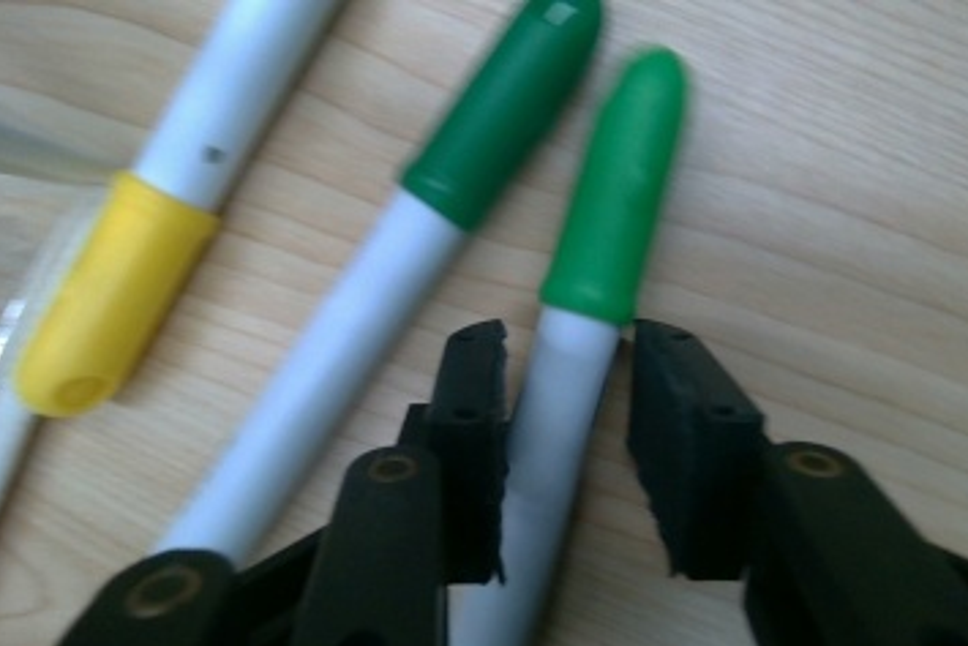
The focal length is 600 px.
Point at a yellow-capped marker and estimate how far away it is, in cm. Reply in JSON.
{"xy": [104, 309], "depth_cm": 10.6}
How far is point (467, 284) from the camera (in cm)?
11.5
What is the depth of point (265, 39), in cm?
10.8
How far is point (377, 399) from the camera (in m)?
0.116
